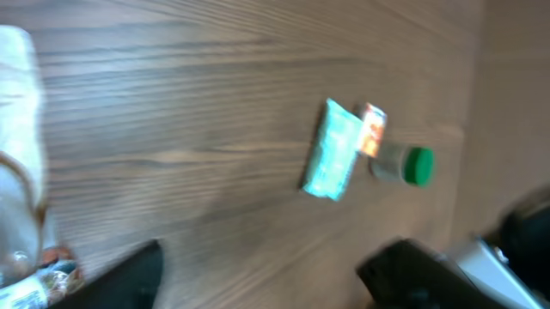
### What's the physical length of the teal packet?
1. 127 millimeters
2. 270 millimeters
3. 60 millimeters
1

### Guess how far the teal packet is from the lens.
1. 726 millimeters
2. 209 millimeters
3. 389 millimeters
3

